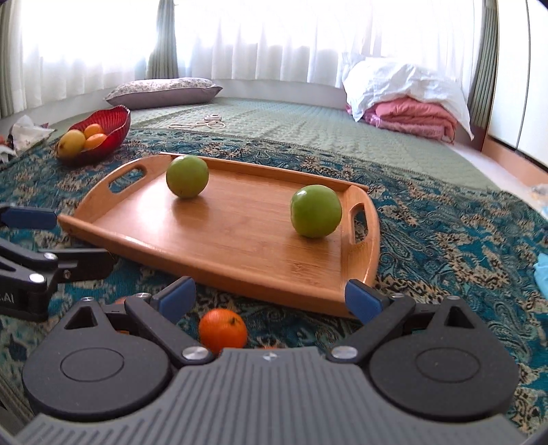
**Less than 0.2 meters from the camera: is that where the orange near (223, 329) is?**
Yep

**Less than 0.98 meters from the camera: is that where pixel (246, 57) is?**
Nope

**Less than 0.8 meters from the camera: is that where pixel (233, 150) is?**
Yep

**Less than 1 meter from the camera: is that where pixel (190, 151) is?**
Yep

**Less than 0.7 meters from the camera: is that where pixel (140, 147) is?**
Yep

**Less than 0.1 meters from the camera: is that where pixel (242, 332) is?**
Nope

